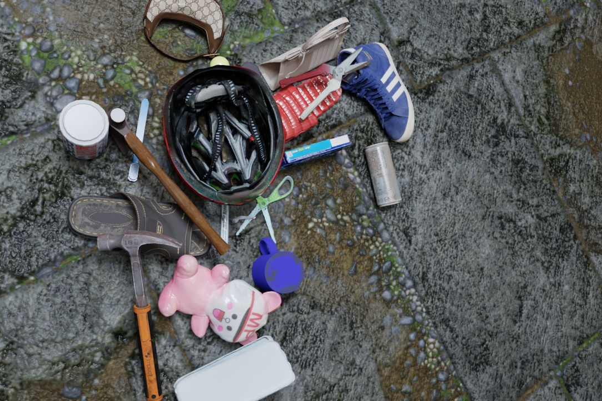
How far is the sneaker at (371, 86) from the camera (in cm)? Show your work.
Edges: (356, 47), (401, 142)
Real span across the view ~ 22.8 cm
Apparent span = sqrt((401 - 356)**2 + (142 - 47)**2) = 105 px
Focal length ~ 510 px
Distance = focal length * real span / apparent span = 510 * 22.8 / 105 = 110.7 cm
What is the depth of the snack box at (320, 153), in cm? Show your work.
Edges: (282, 160), (350, 140)
Real span across the view ~ 14.6 cm
Apparent span = sqrt((350 - 282)**2 + (160 - 140)**2) = 71 px
Distance = focal length * real span / apparent span = 510 * 14.6 / 71 = 104.9 cm
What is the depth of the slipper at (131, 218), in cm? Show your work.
Edges: (68, 209), (209, 241)
Real span across the view ~ 26.4 cm
Apparent span = sqrt((209 - 68)**2 + (241 - 209)**2) = 145 px
Distance = focal length * real span / apparent span = 510 * 26.4 / 145 = 92.9 cm
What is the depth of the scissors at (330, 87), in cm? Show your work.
Edges: (362, 48), (300, 119)
Real span across the view ~ 19.2 cm
Apparent span = sqrt((362 - 300)**2 + (119 - 48)**2) = 94 px
Distance = focal length * real span / apparent span = 510 * 19.2 / 94 = 104.2 cm
